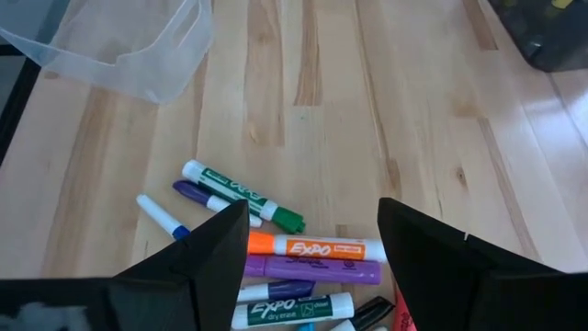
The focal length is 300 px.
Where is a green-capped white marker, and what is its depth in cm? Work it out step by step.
Pixel: (227, 188)
Edge pixels: (184, 166), (303, 229)
Apparent size = √((303 - 184)² + (229 - 166)²) = 135 px
Physical size ≈ 12.1 cm
Depth = focal length · physical size / apparent size = 300 · 12.1 / 135 = 26.9 cm
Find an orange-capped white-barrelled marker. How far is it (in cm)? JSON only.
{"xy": [364, 249], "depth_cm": 24.2}
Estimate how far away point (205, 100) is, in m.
0.321
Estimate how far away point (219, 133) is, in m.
0.304
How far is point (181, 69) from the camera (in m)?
0.307
